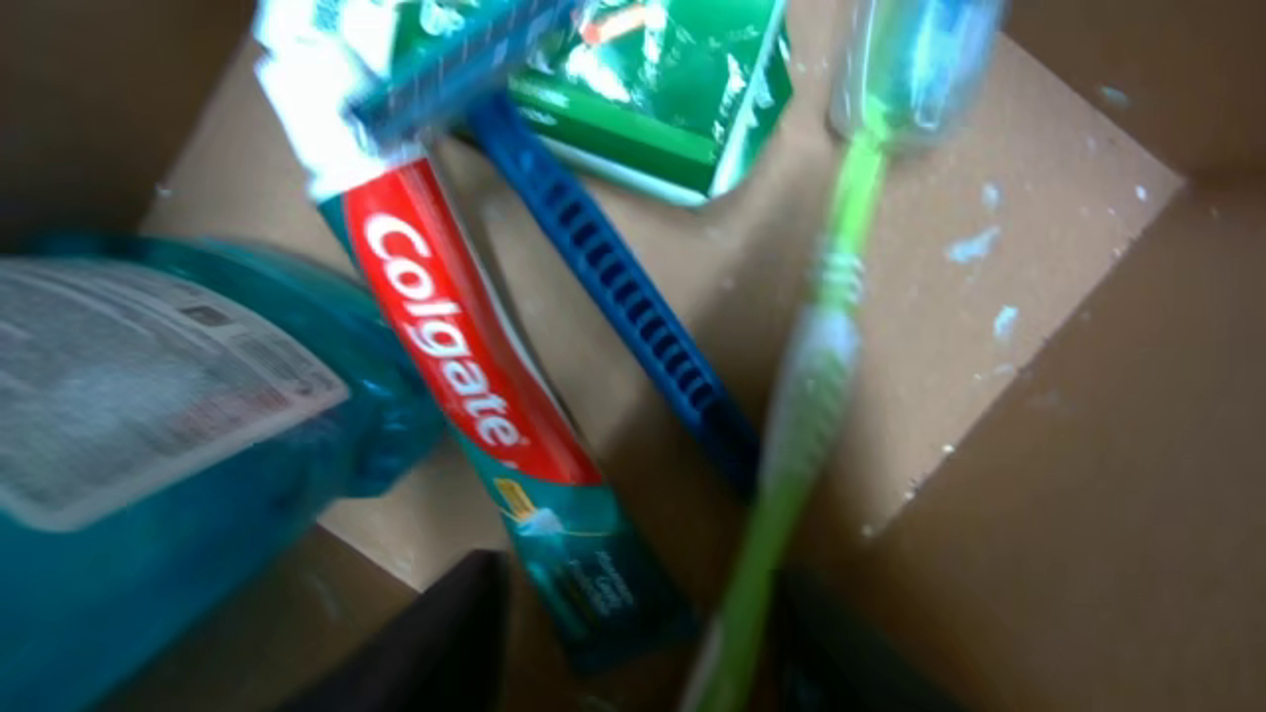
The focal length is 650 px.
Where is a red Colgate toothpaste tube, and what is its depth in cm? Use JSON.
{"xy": [618, 606], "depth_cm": 13.4}
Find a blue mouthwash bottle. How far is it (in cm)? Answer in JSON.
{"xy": [218, 404], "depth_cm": 8.3}
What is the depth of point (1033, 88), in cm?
13.3
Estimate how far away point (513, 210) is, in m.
0.141
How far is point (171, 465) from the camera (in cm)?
7.2
